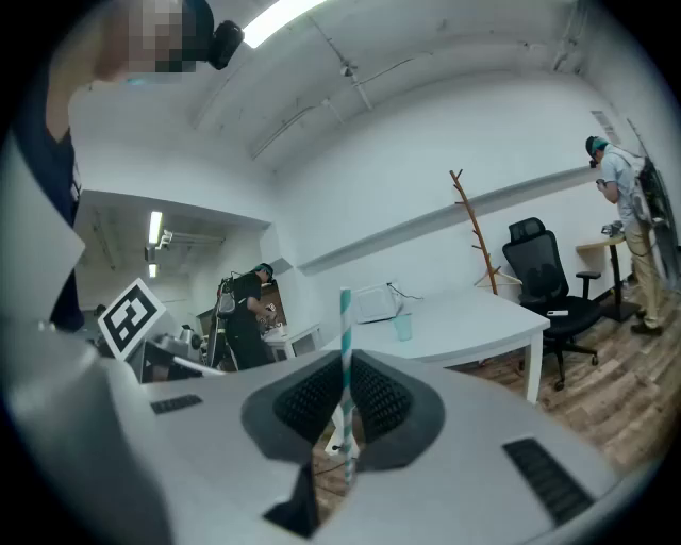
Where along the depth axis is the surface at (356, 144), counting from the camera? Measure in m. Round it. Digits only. 1.64
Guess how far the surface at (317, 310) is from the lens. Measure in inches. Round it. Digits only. 84
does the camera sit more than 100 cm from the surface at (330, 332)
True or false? True
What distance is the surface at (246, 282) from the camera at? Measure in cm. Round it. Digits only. 147
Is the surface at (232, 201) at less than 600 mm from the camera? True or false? False
